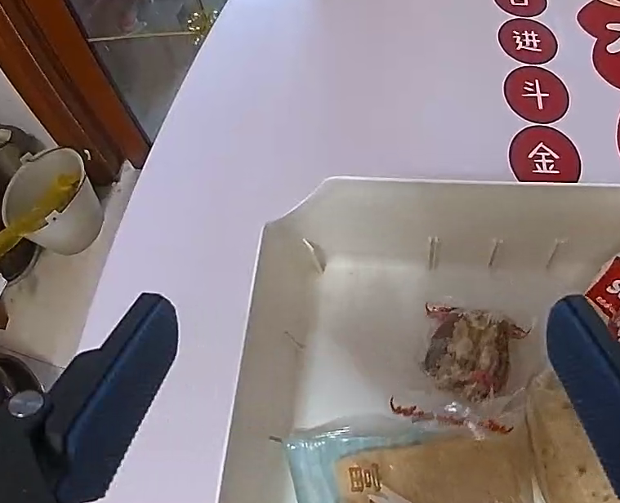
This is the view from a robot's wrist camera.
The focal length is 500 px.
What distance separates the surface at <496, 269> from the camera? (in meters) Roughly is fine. 0.30 meters
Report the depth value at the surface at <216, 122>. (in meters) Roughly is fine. 0.40 meters
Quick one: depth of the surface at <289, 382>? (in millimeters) 278 millimeters
